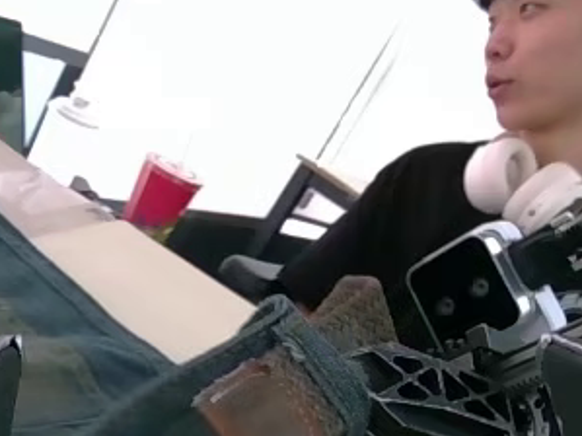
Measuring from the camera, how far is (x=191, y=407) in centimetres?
21.2

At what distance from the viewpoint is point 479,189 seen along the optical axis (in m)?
0.892

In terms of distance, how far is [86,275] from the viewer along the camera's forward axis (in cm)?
52.0

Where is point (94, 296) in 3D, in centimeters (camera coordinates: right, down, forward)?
(-13.0, 5.2, 49.2)

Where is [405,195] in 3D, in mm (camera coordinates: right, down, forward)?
(137, -25, 953)

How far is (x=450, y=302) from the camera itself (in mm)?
327

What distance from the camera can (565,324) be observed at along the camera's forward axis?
310 mm

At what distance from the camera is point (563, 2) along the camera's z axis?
0.859 metres

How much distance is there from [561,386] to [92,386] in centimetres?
30.8

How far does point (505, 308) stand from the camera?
0.313 meters

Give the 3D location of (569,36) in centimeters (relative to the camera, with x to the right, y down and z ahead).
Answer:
(29.2, -19.0, 86.1)

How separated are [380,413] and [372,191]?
74.7 cm

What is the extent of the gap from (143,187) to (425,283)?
744 mm

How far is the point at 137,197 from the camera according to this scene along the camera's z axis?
1.041 m

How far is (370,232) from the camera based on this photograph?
958 millimetres

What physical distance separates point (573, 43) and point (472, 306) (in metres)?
0.624

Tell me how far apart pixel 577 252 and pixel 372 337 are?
9.4 centimetres
